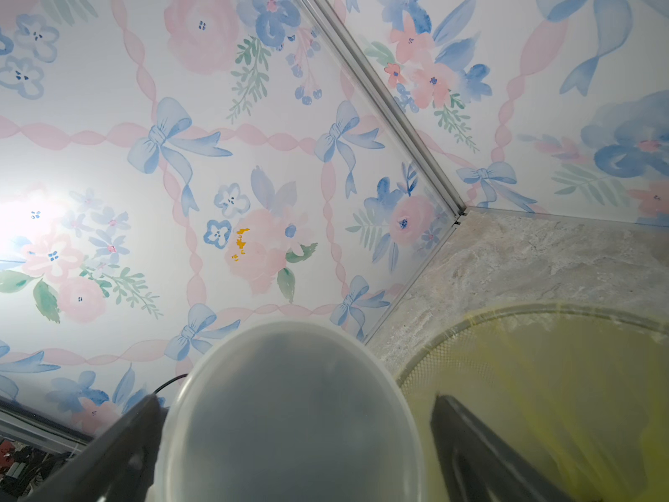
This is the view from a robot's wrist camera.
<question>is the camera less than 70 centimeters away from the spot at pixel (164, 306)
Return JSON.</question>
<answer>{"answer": true}</answer>
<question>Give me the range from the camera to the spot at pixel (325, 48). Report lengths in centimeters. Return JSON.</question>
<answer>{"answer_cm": 61.6}</answer>
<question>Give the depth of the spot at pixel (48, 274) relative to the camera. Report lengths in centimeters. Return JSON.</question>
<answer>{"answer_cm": 46.6}</answer>
